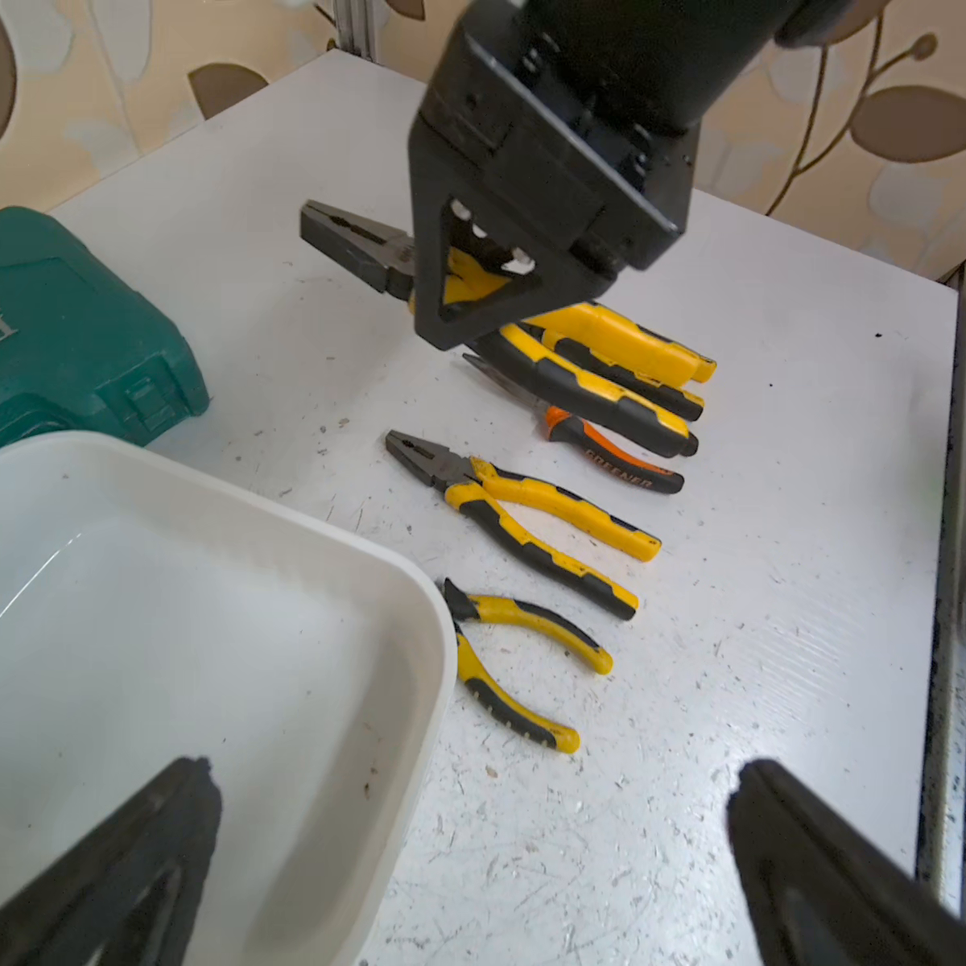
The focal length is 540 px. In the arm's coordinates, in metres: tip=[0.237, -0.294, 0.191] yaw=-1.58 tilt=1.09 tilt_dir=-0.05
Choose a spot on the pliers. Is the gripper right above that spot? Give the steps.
Pliers: at (465, 477)
Going straight down, the gripper lands at: (449, 847)
Error right in the image ≈ 0.004 m
Error up in the image ≈ 0.175 m
Image right, in the arm's axes = (cos(yaw), sin(yaw)) = (cos(-1.58), sin(-1.58)) = (-0.009, -1.000)
Image up, in the arm's axes = (-sin(yaw), cos(yaw)) = (1.000, -0.009)
Move = error right × image right + error up × image up = 0.004 × (-0.009, -1.000) + 0.175 × (1.000, -0.009) = (0.175, -0.006) m
New position = tip + move = (0.237, -0.294) + (0.175, -0.006) = (0.412, -0.300) m
Distance to move = √(0.175² + (-0.006)²) = 0.175 m
Lined up (within 0.02 m)? 0.175 ≥ 0.02, so no
